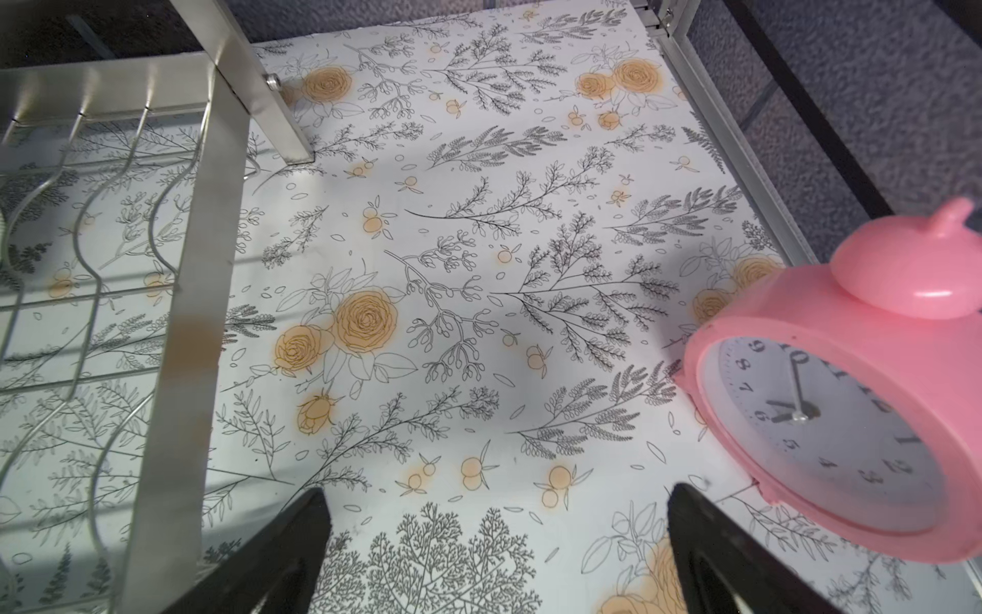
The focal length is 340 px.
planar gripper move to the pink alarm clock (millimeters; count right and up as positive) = 122, 33
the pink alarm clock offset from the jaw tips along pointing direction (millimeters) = 33
